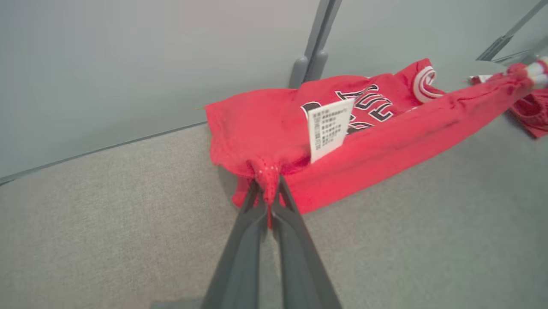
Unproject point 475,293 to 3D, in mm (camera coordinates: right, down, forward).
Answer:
(219, 141, 214)

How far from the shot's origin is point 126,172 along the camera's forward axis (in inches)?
9.34

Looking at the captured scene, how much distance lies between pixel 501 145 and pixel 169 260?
52.5cm

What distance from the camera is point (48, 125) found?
0.348 metres

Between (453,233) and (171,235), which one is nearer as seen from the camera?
(171,235)

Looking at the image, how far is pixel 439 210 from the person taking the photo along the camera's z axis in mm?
254

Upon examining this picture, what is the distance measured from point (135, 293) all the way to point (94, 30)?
33.2 cm

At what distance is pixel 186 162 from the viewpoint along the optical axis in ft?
0.826

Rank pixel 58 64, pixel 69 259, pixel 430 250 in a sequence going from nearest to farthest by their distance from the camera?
1. pixel 69 259
2. pixel 430 250
3. pixel 58 64

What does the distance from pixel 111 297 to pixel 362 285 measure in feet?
0.758

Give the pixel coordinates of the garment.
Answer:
(385, 129)

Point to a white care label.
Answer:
[329, 129]

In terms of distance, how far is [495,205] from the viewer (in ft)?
0.898

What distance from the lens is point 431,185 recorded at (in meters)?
0.271

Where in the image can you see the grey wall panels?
(129, 65)

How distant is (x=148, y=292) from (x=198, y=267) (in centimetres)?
4.6

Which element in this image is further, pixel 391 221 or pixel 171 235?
pixel 391 221

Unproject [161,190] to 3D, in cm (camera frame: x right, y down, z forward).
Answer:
(-12.4, 2.9, 23.0)

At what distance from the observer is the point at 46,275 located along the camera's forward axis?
17.8 cm

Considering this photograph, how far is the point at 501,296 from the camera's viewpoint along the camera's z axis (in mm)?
218
